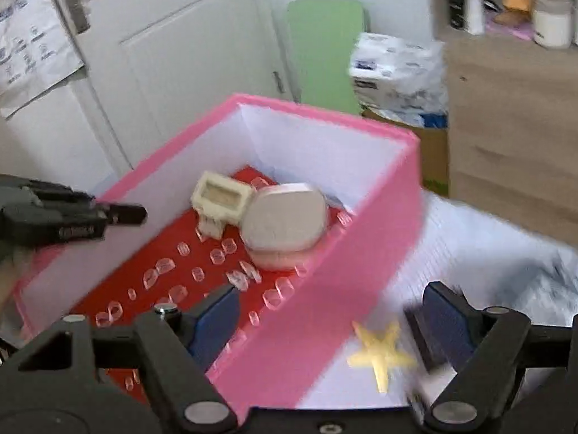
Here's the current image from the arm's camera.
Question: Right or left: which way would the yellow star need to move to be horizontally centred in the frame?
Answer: Left.

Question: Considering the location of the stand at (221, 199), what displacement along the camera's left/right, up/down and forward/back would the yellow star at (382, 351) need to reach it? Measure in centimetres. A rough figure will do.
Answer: Left by 13 cm, up by 10 cm and forward by 9 cm.

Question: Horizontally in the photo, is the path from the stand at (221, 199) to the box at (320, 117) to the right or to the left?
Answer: Right.

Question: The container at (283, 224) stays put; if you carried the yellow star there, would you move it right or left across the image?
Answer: Left.

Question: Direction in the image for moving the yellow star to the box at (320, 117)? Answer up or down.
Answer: Up.

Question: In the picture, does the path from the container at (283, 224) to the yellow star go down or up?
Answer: Down.

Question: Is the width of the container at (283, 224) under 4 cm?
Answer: No.

